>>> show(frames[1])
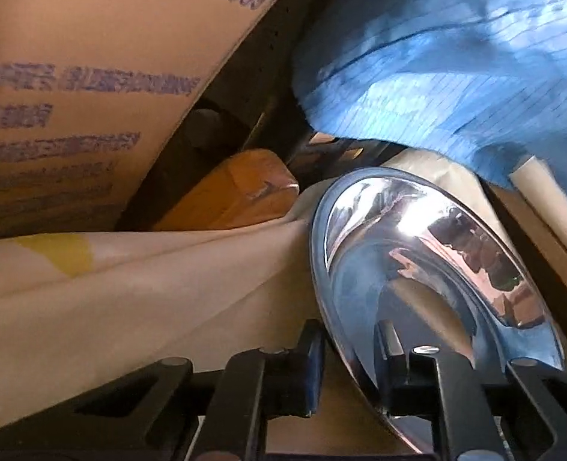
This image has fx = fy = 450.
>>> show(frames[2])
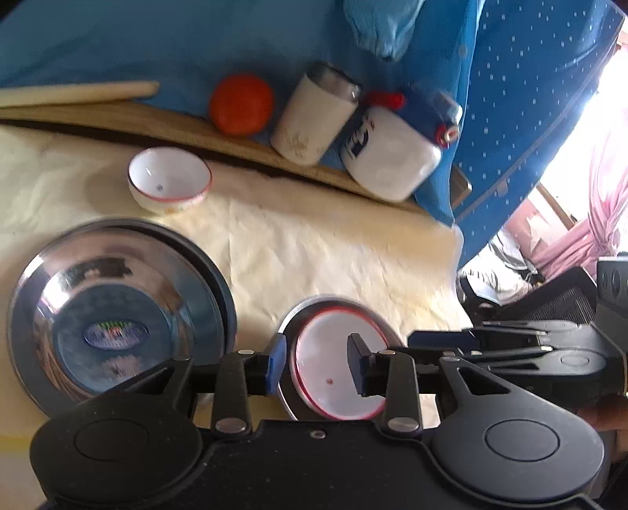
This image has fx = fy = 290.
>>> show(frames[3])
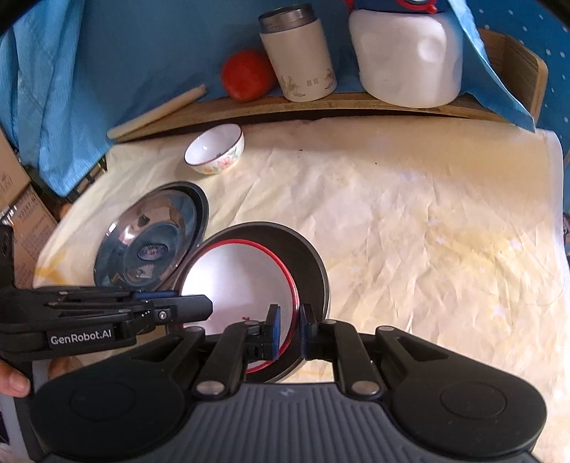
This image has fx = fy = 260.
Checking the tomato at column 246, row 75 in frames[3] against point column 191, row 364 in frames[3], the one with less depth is point column 191, row 364 in frames[3].
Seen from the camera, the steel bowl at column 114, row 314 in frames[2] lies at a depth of 18 centimetres.
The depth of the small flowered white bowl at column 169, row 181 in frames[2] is 28 centimetres.
